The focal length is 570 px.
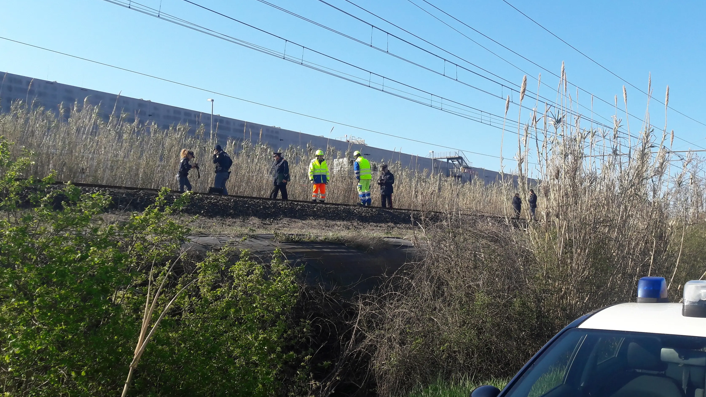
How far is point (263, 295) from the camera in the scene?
5.08 metres

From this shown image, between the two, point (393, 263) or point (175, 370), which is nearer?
point (175, 370)

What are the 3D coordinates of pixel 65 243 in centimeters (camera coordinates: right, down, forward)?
(-209, 33, 423)

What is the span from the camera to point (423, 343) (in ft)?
22.7

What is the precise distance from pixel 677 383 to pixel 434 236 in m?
4.81

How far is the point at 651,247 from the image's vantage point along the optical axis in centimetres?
818

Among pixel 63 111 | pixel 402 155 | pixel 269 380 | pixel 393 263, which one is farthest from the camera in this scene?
pixel 402 155

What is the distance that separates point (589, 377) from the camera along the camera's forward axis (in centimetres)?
302

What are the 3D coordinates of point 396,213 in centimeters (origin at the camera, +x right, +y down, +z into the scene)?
(114, 39, 1497)

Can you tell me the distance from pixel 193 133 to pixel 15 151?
61.6 ft

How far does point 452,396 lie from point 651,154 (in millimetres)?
4813

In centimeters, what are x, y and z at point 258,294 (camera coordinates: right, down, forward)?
(-83, 85, 509)

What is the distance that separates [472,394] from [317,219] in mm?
9920

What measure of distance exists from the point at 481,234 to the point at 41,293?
5.17 meters

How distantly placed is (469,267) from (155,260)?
402cm

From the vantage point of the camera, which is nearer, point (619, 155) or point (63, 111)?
point (619, 155)

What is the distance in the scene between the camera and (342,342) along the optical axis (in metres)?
7.41

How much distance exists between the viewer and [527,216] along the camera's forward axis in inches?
284

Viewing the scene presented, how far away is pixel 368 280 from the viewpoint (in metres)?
8.57

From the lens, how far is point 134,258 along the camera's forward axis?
14.8 feet

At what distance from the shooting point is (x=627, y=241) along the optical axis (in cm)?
754

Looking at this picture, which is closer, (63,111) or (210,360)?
(210,360)

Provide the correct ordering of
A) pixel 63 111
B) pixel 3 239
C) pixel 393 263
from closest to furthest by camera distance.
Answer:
pixel 3 239 → pixel 393 263 → pixel 63 111
